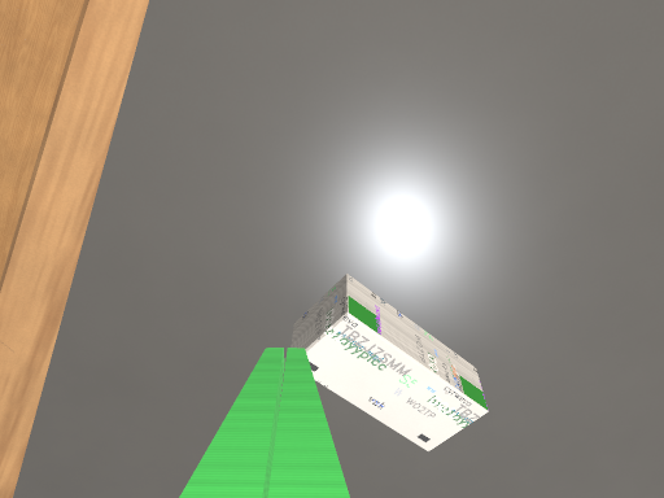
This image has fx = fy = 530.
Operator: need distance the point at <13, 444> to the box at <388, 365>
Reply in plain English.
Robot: Straight line: 7.9 in.
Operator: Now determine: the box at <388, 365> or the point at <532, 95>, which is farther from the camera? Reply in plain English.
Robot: The box at <388, 365> lies farther out.
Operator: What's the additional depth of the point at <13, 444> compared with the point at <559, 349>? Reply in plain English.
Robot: That's about 1.6 in.
